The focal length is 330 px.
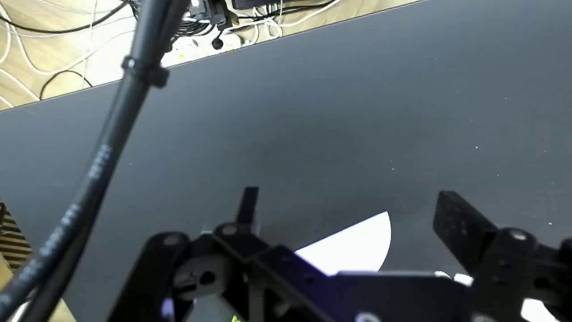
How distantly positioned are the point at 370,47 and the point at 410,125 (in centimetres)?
12.3

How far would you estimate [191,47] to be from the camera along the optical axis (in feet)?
4.048

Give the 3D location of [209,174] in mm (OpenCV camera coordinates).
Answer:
(-116, 18, 486)

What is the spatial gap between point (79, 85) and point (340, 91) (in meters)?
1.268

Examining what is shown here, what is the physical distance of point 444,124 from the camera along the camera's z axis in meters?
0.464

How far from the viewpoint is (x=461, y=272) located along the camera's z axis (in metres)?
0.556

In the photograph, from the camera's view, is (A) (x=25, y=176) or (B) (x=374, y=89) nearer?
(B) (x=374, y=89)

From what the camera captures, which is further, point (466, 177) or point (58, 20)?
point (58, 20)

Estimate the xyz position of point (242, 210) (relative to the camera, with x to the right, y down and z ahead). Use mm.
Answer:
(-18, 19, 133)

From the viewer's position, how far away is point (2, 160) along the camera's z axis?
0.475 metres

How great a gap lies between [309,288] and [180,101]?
1.356ft

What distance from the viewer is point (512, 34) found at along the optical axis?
1.389ft

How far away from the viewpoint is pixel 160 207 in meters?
0.504

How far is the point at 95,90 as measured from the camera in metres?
0.445

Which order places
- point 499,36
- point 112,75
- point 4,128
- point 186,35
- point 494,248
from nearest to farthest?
point 494,248 < point 499,36 < point 4,128 < point 186,35 < point 112,75

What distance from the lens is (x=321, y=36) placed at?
1.380ft

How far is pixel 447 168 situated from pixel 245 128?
30.3 centimetres

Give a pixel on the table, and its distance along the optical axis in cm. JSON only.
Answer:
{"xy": [313, 125], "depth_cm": 46.3}

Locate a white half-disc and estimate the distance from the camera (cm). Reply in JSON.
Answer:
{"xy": [350, 248], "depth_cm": 53.3}
